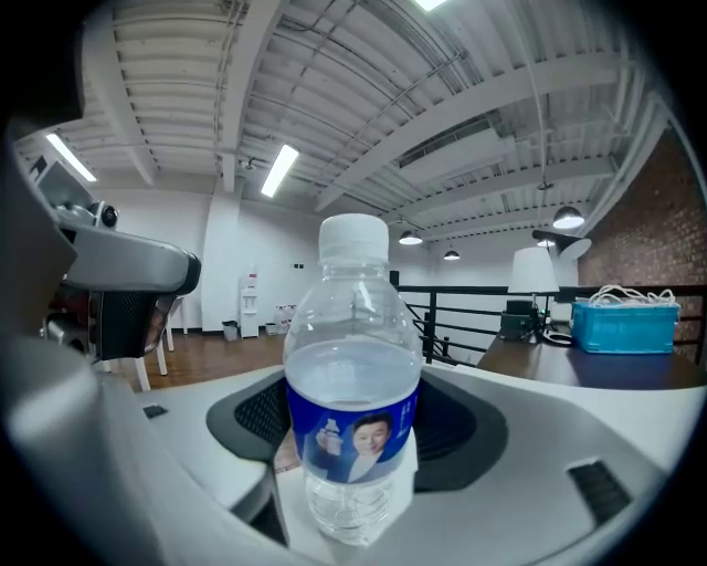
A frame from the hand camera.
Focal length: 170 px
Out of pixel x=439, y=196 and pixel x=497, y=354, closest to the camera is pixel x=497, y=354.
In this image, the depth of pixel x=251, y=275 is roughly 2.58 m.
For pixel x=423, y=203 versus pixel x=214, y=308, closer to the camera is pixel x=214, y=308.
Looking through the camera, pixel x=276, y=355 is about 2.10 m away.
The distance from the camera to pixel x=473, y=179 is 2.28 m.
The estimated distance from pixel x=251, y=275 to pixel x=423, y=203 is 3.63 m.
